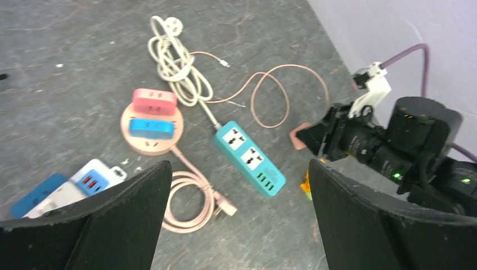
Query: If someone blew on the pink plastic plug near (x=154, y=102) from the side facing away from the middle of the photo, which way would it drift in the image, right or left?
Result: right
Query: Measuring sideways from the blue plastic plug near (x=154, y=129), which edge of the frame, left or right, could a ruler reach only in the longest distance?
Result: right
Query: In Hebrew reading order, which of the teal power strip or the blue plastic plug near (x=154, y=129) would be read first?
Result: the teal power strip
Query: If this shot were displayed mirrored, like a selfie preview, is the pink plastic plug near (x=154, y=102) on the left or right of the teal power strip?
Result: right
